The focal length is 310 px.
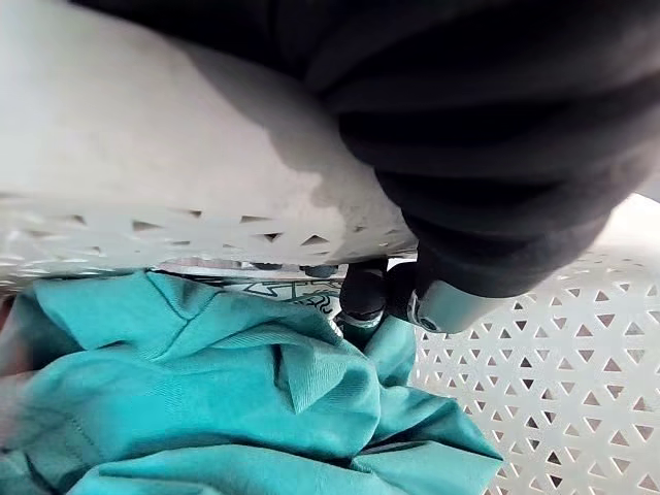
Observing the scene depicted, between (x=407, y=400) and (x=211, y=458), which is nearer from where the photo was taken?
(x=211, y=458)

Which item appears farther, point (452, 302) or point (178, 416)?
point (178, 416)

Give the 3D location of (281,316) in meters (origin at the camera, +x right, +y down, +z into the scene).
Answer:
(-0.024, 0.025, 0.132)

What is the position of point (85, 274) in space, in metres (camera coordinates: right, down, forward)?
(-0.088, 0.006, 0.108)

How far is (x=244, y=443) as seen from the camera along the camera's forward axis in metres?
0.12

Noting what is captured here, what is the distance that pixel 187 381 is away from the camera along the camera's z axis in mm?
117

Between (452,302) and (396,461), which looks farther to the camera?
(396,461)

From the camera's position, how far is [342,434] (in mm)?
126

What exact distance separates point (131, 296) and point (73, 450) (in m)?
0.07

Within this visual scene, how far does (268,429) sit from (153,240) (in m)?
0.08

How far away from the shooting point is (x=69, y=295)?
11.2cm

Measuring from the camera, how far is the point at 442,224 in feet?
0.20

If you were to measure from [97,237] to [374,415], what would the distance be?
119mm

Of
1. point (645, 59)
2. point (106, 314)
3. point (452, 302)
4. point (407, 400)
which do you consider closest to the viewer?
point (645, 59)

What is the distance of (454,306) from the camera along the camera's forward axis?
91mm

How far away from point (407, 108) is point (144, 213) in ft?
0.19

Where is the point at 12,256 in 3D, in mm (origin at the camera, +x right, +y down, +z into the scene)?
(-98, -1, 93)

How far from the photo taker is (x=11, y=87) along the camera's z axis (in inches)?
1.64

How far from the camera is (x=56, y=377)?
0.11 metres

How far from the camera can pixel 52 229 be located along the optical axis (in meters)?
0.08

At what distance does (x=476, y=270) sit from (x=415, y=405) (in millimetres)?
112

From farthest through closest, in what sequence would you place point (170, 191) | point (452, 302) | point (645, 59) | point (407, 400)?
point (407, 400) → point (452, 302) → point (170, 191) → point (645, 59)
